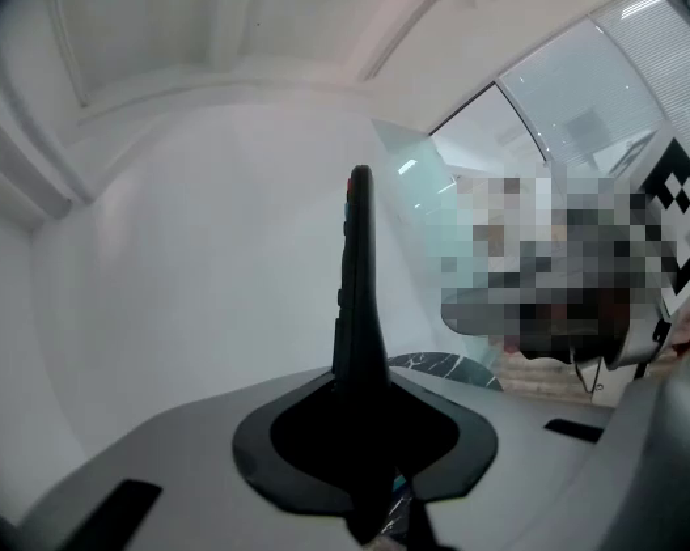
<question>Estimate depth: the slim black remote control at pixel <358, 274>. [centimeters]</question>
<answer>Approx. 7 cm.</answer>
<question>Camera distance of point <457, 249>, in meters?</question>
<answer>Approx. 1.52 m.</answer>
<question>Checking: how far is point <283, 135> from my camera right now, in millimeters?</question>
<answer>Approx. 1035 mm.</answer>
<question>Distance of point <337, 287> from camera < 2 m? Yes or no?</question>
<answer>Yes.</answer>
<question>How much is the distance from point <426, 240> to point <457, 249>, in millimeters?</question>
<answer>Approx. 387 mm.</answer>
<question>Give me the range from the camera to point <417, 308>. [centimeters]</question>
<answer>Approx. 123 cm.</answer>
